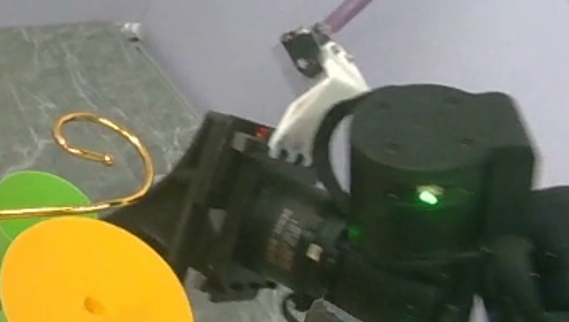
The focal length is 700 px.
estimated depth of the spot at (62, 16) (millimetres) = 940
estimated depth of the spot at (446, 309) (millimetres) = 332
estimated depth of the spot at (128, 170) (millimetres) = 821
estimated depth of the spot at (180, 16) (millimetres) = 1030
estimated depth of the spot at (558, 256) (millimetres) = 334
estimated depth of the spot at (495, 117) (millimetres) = 308
